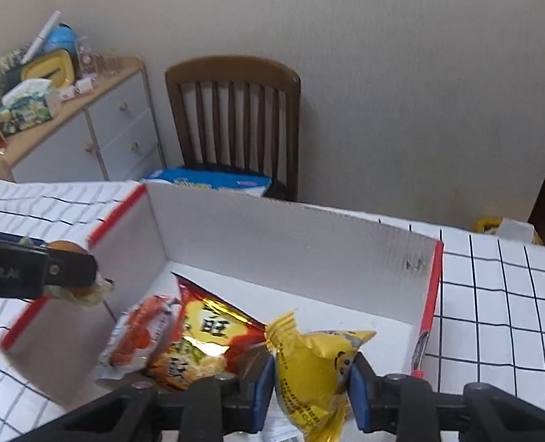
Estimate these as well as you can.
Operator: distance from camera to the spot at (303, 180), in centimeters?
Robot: 124.1 centimeters
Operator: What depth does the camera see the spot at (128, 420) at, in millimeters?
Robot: 69 millimeters
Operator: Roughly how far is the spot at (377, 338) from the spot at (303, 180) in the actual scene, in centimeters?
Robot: 95.0 centimeters
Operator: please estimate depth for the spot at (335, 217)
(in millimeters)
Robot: 296 millimeters
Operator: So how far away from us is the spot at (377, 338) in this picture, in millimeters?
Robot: 321 millimeters
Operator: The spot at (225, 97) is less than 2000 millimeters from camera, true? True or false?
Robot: true
